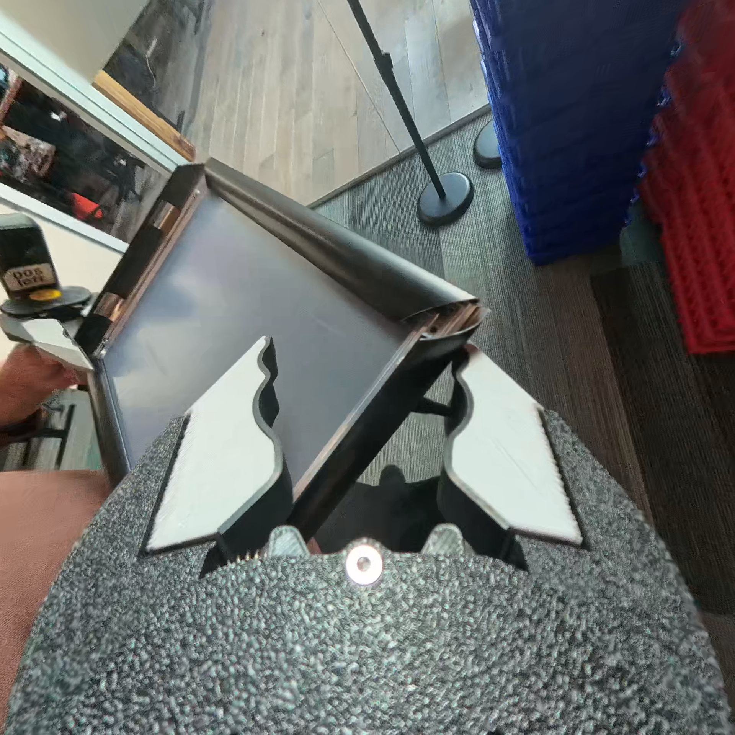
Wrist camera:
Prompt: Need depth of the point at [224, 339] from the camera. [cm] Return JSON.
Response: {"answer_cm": 21.2}

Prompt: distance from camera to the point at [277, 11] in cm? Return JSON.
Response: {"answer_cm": 262.4}

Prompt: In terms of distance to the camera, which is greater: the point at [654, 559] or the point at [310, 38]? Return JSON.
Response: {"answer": "point at [310, 38]"}

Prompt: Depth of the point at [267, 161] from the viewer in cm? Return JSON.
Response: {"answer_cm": 216.3}

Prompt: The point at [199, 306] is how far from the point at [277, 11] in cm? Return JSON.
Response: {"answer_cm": 387.0}

